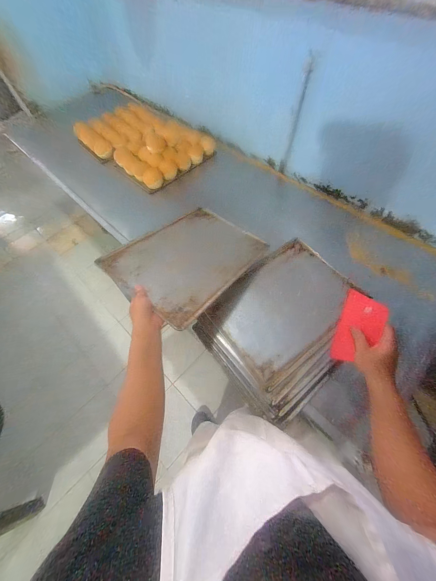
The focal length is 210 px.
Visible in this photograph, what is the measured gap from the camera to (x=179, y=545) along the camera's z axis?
0.182 m

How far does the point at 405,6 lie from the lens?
0.534 metres

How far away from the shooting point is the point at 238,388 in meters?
0.601

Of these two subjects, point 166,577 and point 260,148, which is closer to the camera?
point 166,577

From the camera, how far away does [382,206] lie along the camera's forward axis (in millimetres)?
874

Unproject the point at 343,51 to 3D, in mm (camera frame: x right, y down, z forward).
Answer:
(399, -763, 682)

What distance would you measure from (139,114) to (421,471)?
177.9 cm

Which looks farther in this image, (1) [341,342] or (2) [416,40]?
(2) [416,40]

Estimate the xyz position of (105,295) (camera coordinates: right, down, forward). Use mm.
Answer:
(-914, 38, 1739)

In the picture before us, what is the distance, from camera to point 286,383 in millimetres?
569

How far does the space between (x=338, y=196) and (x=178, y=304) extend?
34.47 inches

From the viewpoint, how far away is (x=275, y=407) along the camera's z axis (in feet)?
1.792

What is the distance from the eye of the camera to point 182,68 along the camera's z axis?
4.049ft

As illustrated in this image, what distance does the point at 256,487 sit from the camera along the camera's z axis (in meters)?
0.211

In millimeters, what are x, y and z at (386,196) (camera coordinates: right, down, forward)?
(672, -374, 853)

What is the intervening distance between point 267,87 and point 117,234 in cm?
91.6

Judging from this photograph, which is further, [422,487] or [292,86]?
[292,86]

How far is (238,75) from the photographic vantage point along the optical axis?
1002 millimetres

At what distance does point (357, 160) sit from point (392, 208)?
0.784 feet

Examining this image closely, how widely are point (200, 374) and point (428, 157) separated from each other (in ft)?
4.704

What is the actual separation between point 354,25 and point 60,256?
2194 millimetres

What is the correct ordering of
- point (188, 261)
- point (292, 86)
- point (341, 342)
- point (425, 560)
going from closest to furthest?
point (425, 560) → point (341, 342) → point (188, 261) → point (292, 86)

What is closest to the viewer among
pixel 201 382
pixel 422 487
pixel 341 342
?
pixel 422 487
